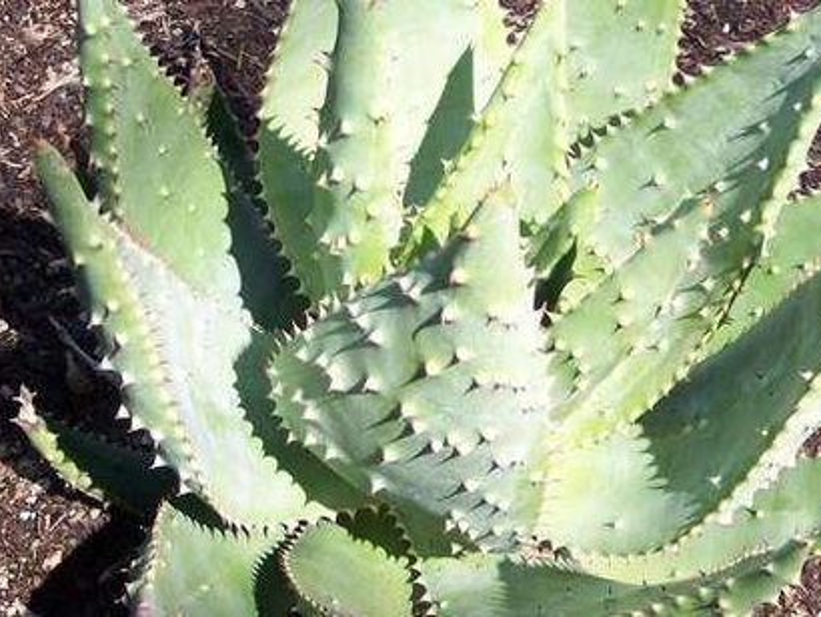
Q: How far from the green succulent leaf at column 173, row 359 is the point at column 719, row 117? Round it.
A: 11 inches
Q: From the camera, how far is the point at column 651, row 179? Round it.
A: 48 inches
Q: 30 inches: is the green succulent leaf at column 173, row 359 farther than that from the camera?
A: yes
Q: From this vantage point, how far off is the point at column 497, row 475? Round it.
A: 46 inches
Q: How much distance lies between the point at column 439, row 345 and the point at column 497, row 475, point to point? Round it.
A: 4 inches
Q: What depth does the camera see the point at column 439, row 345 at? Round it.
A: 43 inches
